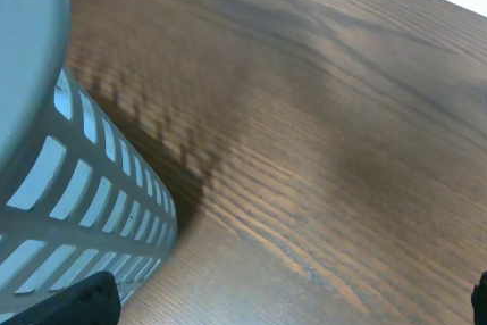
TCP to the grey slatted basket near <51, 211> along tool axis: 0.055 m
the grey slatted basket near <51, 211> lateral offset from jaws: Left: 0.098 m
